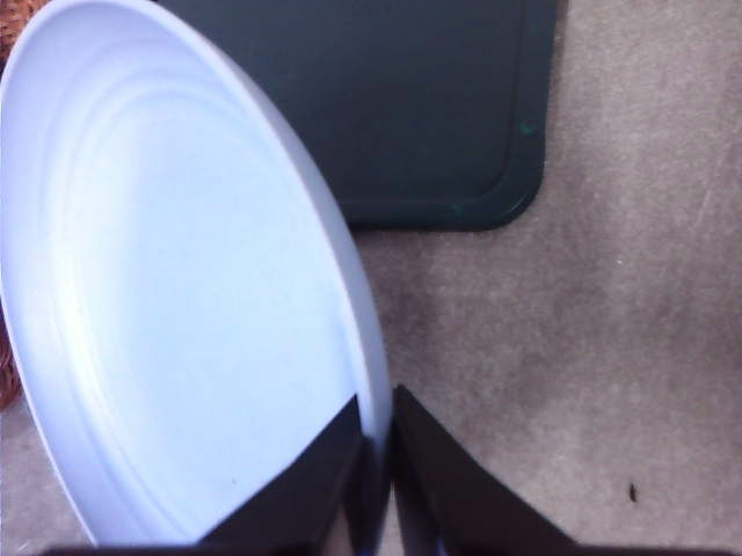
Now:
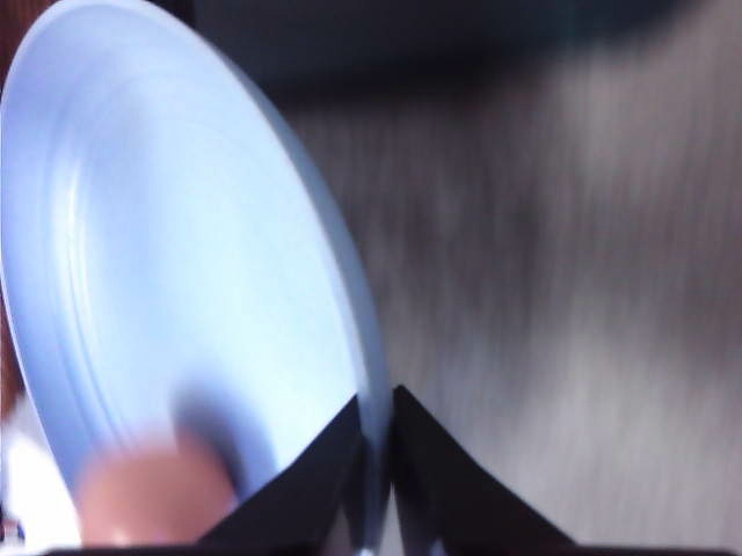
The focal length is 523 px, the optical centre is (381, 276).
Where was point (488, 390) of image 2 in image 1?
hidden
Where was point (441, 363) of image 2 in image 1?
hidden
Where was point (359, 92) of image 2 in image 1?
hidden
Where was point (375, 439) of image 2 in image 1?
on the gripper
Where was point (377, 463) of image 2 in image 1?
on the gripper
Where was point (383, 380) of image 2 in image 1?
moved
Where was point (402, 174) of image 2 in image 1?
hidden
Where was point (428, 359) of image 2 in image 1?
hidden
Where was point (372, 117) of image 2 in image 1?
hidden
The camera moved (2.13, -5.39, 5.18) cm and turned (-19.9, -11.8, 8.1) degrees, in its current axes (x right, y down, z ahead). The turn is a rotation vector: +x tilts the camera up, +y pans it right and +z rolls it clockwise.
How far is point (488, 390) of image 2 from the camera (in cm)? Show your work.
In image 1: hidden, so can't triangulate
Estimated depth ≈ 16.8 cm
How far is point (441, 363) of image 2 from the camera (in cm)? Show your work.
In image 1: hidden, so can't triangulate
Estimated depth ≈ 17.8 cm
